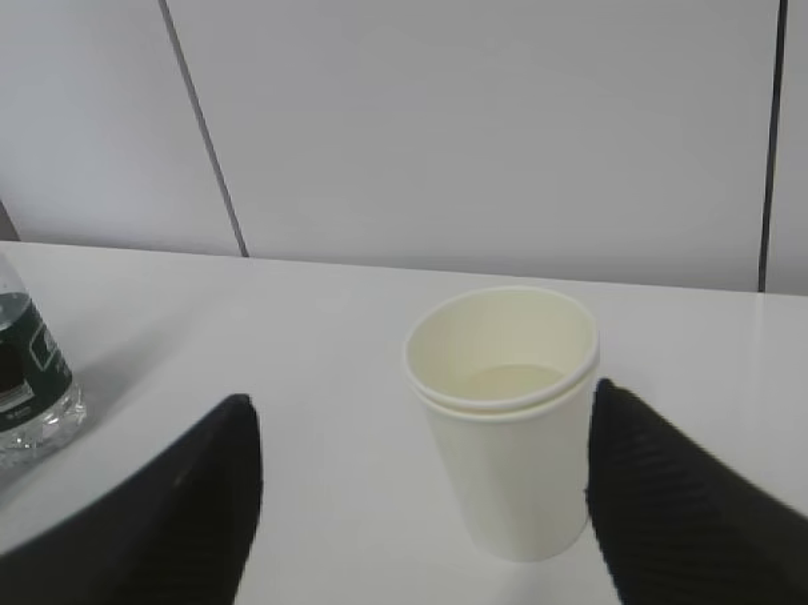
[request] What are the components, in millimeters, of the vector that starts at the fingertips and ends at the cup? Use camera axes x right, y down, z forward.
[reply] (32, 2, 160)
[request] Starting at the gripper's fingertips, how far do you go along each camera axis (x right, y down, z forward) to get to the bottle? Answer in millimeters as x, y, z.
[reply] (-214, 37, 247)
